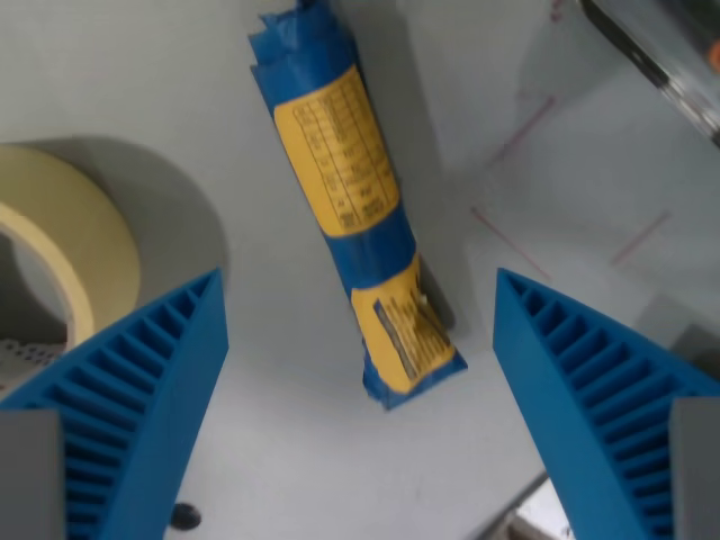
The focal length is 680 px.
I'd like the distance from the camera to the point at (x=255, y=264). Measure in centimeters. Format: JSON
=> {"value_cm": 27.8}
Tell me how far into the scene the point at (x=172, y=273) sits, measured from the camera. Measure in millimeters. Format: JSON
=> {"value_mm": 280}
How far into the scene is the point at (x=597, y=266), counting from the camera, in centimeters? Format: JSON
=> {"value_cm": 27.5}
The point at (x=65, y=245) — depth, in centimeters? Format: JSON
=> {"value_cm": 23.0}
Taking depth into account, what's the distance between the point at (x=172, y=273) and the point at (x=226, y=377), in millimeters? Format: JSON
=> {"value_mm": 53}
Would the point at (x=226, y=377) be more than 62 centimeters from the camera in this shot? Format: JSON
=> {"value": false}
